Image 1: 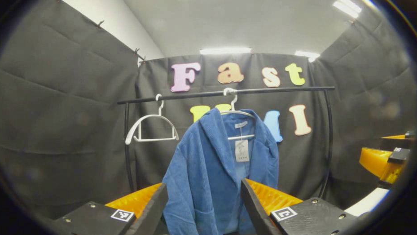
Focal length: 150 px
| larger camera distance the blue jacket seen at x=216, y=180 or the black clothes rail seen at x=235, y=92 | the black clothes rail |
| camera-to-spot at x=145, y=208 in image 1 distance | 8.8 cm |
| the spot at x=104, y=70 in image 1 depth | 86.6 cm |
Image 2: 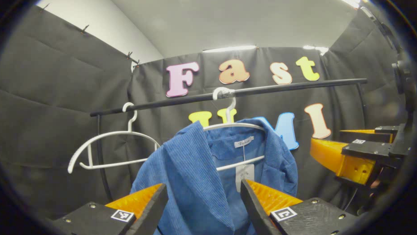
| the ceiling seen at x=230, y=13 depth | 169.5 cm |
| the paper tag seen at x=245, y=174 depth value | 32.4 cm |
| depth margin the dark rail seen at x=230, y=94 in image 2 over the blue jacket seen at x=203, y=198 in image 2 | 12.3 cm |
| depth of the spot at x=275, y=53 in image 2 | 99.6 cm |
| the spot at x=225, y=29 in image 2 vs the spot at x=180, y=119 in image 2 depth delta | 106.4 cm |
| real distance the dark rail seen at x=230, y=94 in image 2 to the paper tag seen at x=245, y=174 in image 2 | 22.7 cm |
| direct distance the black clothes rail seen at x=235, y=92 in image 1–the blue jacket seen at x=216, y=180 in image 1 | 35.9 cm |
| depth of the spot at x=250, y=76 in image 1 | 120.4 cm |
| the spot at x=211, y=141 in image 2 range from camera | 33.3 cm |
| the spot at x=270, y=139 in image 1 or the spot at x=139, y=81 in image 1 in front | the spot at x=270, y=139 in image 1 |
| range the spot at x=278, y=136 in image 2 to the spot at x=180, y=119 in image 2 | 77.9 cm |
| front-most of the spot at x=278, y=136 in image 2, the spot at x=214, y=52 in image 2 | the spot at x=278, y=136 in image 2 |
